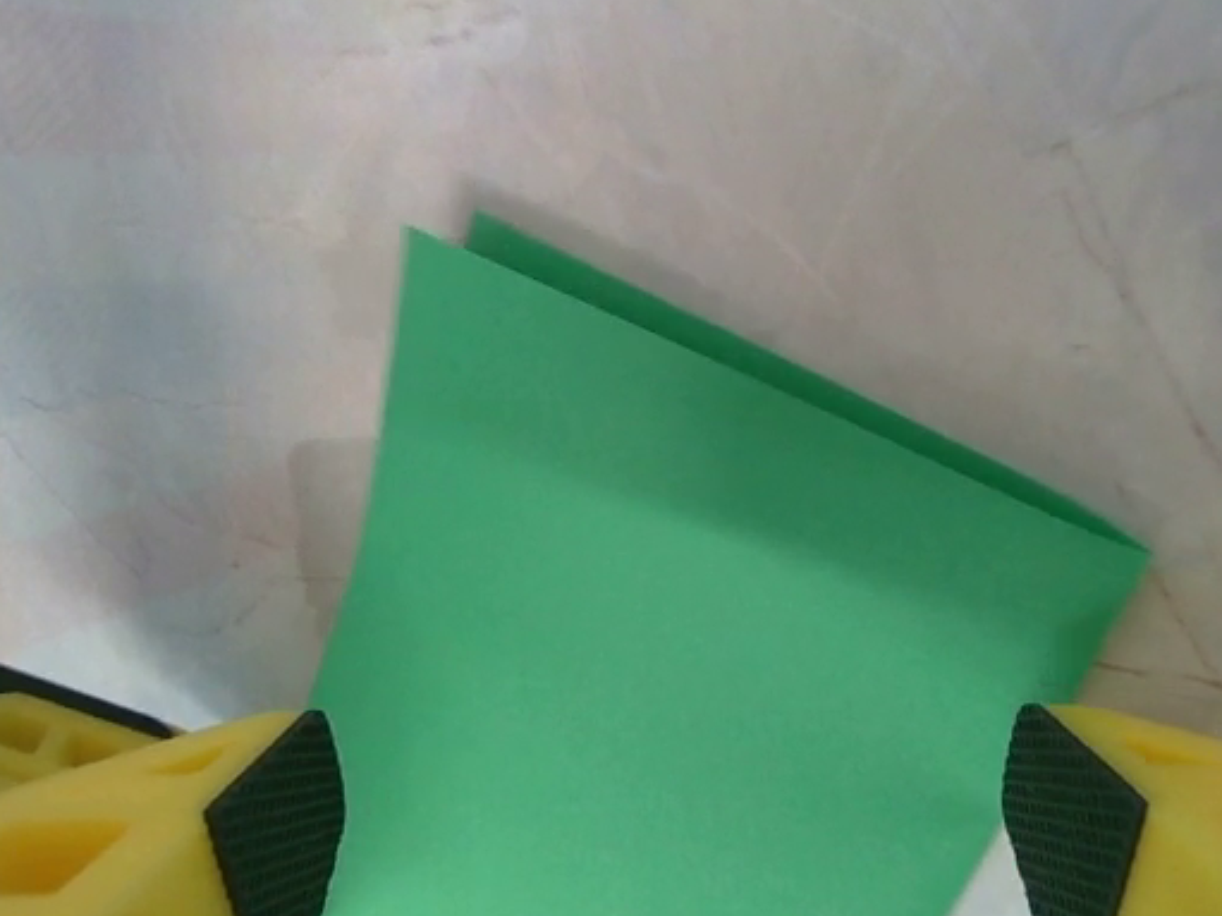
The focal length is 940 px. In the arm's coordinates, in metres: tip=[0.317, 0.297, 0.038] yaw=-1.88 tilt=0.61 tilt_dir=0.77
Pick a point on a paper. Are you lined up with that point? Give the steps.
Paper: at (692, 642)
Spot straight below the gripper: (787, 654)
Offset right in the image ≈ -0.013 m
Offset up in the image ≈ -0.002 m
Image right, in the arm's axes = (cos(yaw), sin(yaw)) = (cos(-1.88), sin(-1.88)) = (-0.304, -0.953)
Image up, in the arm's axes = (-sin(yaw), cos(yaw)) = (0.953, -0.304)
Move = offset right · image right + offset up · image up = -0.013 · (-0.304, -0.953) + (-0.002) · (0.953, -0.304) = (0.002, 0.013) m
Target = tip + move = (0.317, 0.297) + (0.002, 0.013) = (0.319, 0.310) m
Distance to move = √(0.002² + 0.013²) = 0.013 m
Lined up (within 0.02 m)? 0.013 < 0.02, so yes
